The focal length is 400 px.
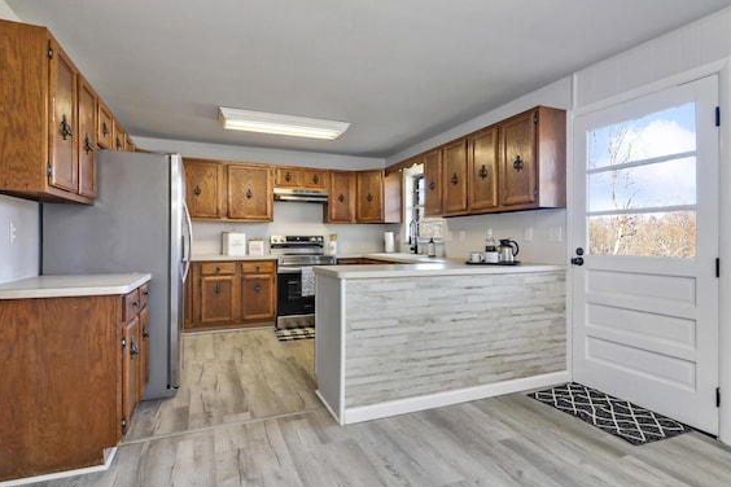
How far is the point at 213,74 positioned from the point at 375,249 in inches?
149

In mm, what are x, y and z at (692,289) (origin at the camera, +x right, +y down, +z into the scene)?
(1956, 275, 2360)

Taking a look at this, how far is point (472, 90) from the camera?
3425 mm

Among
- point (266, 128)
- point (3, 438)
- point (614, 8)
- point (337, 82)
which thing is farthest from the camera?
point (266, 128)

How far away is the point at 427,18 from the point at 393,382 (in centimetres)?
223

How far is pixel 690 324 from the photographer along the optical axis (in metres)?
2.38

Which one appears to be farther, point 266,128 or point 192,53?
point 266,128

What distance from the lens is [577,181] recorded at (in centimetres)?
307

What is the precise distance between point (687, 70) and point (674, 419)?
212 centimetres

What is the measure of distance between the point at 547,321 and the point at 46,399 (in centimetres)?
317

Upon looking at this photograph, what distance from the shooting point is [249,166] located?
5263mm

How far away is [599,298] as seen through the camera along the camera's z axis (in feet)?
9.56

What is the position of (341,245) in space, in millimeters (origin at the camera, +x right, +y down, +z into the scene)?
(-368, 30, 6132)

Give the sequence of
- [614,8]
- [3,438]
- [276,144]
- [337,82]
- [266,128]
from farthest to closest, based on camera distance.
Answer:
[276,144]
[266,128]
[337,82]
[614,8]
[3,438]

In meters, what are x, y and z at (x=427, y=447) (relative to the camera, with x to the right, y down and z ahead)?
(0.34, 1.12, 2.17)

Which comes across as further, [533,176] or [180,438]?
[533,176]

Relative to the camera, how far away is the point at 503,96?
3591 millimetres

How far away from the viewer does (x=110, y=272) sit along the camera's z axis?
261 centimetres

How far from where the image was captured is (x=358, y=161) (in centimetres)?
616

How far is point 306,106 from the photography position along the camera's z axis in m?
3.79

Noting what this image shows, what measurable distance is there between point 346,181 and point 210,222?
1973 mm

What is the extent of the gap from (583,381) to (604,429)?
74 centimetres

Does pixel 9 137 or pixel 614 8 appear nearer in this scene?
pixel 9 137
